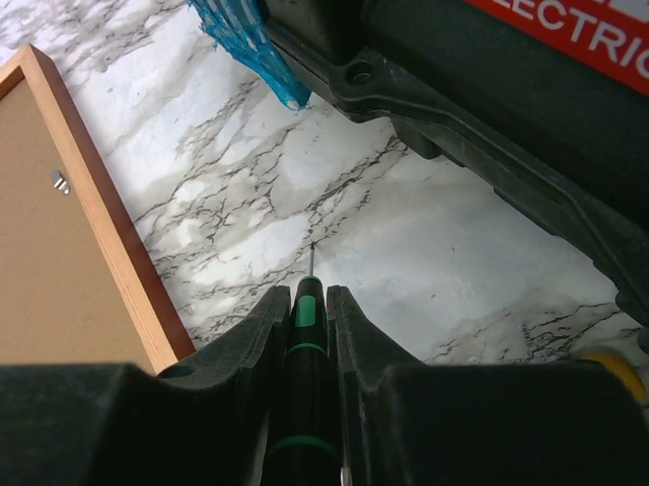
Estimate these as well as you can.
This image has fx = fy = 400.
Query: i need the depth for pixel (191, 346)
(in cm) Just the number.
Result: 21.4
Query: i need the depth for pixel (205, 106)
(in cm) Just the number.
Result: 25.4
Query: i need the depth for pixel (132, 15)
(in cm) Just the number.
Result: 29.8
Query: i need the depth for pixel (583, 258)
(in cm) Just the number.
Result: 16.8
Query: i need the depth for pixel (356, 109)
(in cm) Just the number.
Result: 9.8
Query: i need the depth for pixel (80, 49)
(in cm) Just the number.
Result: 30.9
